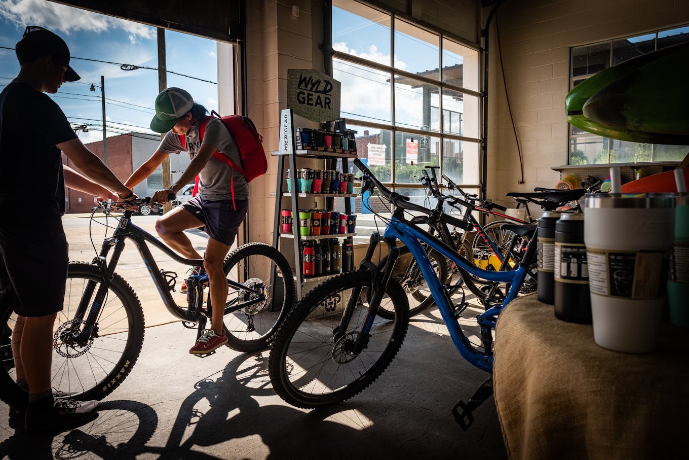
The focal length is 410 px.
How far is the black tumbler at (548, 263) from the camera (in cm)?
87.4
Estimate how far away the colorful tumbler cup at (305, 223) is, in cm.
337.9
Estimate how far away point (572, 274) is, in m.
0.72
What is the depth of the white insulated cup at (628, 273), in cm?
57.0
